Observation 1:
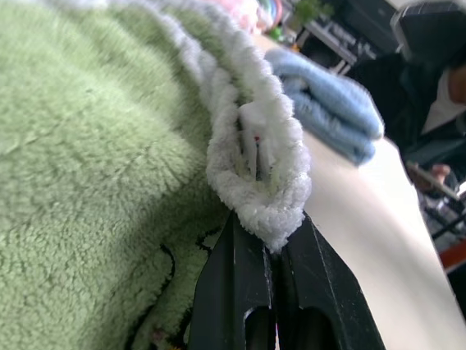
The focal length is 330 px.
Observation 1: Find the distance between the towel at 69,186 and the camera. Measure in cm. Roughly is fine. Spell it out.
seven centimetres

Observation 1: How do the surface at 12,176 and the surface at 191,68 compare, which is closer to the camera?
the surface at 12,176

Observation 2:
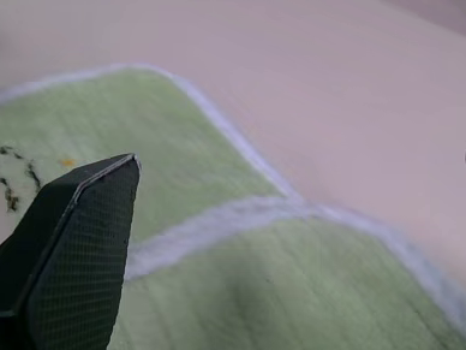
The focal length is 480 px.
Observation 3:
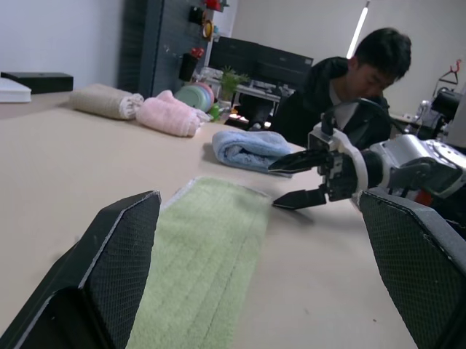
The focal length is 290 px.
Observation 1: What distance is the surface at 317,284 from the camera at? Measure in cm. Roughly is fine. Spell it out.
six centimetres

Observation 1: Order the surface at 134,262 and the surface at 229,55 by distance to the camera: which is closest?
the surface at 134,262

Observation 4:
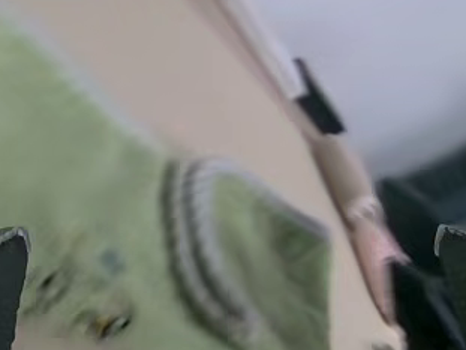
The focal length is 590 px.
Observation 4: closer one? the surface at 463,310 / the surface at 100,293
the surface at 463,310

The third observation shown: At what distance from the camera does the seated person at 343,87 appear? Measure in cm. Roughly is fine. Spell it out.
ninety-four centimetres

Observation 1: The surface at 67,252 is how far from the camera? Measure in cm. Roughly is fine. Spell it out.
seven centimetres

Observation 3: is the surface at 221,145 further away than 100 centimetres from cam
no

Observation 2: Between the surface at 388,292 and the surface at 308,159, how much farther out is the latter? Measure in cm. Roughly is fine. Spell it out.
seven centimetres

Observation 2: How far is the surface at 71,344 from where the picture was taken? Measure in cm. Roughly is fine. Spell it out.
seven centimetres

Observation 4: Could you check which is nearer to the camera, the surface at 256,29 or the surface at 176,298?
the surface at 176,298

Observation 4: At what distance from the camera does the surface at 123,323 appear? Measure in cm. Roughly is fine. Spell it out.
twenty-one centimetres

